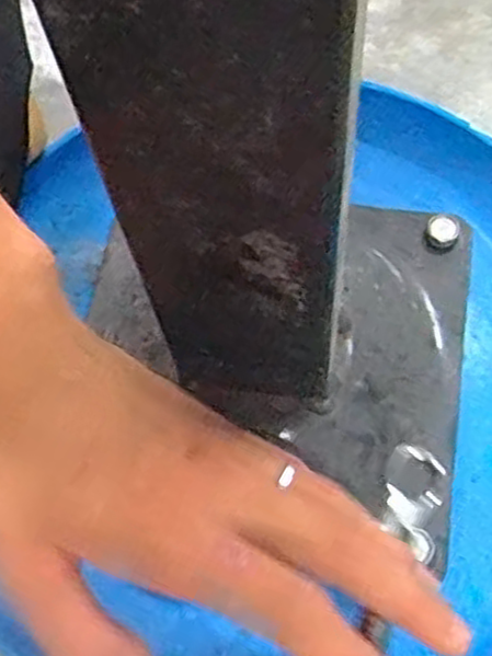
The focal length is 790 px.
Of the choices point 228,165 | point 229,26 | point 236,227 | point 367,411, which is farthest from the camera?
point 367,411

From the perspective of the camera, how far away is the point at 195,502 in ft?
0.71

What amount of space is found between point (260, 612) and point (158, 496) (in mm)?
41

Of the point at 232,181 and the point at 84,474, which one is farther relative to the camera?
the point at 84,474

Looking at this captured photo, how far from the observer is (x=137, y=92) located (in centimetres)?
16.0

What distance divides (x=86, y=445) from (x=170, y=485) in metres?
0.03

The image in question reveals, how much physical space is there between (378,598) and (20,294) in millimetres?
136

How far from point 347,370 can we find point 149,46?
0.641 ft

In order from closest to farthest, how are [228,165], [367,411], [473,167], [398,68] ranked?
[228,165]
[367,411]
[473,167]
[398,68]

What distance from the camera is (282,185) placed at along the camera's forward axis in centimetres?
18.3

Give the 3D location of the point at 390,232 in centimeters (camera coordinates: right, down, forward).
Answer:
(6.6, -4.3, 35.8)

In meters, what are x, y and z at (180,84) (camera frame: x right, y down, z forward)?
(-0.013, -0.048, 0.156)

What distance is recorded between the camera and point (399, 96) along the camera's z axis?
1.251ft

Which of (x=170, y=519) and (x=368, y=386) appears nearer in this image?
(x=170, y=519)

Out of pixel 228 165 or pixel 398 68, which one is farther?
pixel 398 68

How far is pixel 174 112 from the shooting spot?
0.537 feet

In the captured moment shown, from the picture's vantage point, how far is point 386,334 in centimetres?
33.1

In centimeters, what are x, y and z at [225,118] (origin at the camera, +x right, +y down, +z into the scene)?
(-0.4, -4.3, 16.3)

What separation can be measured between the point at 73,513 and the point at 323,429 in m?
0.12

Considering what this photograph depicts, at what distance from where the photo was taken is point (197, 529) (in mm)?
212

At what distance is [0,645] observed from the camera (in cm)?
29.3

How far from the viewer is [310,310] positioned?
0.786 ft
